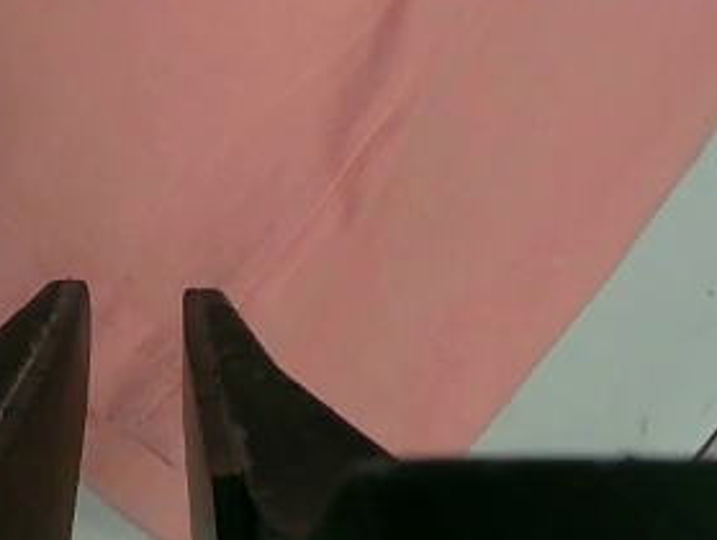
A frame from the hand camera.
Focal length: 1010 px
The point at <389, 248> or the point at <1, 142>: which one is farther away from the camera?
Answer: The point at <389, 248>.
Please tell me the depth of the point at <39, 415> as seen from the camera. [inches]
Answer: ~4.5 in.
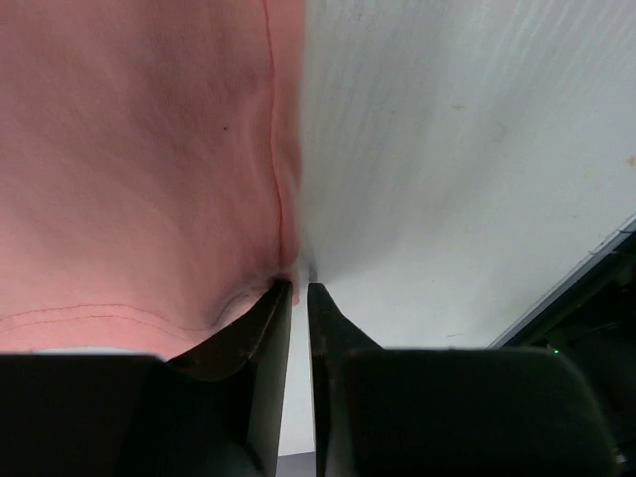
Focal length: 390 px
The point at <392, 81> or the point at <228, 367>: which one is farther away from the camera?
Answer: The point at <392, 81>.
Please tell me the depth of the point at <39, 272> as seen from the camera. [inches]
Answer: ~4.8 in.
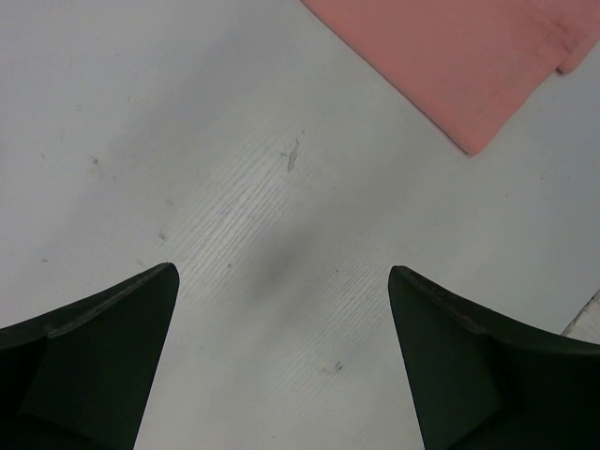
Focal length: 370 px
Please tell me the depth of the point at <175, 364> as seen from the camera. [inches]
Answer: ~12.4 in.
